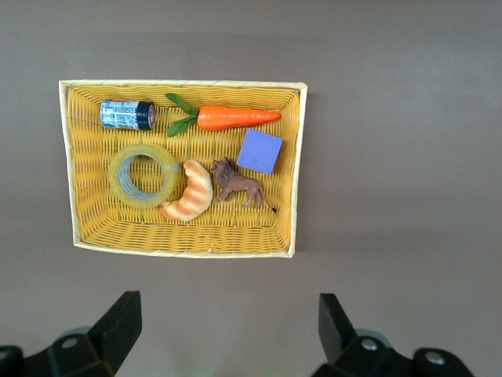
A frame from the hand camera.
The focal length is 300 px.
Tool tip moves 0.8 m along its heading. Still short of the tape afterwards? Yes or no?
Answer: No.
My hand camera: how far up or down to the tape from my aim? Measure in meters. Roughly is fine.
Answer: Up by 0.02 m.
Relative to my fingertips, how far to the side is the yellow basket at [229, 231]? Measure in meters. Roughly is fine.
Answer: Left by 0.03 m.
lateral offset of the tape from the gripper fingers? Measure in meters. Roughly is fine.
Answer: Left by 0.21 m.
How far is it, along the gripper's heading, from the fingertips to the yellow basket? Measure in meters. Roughly is fine.
Answer: 0.40 m.
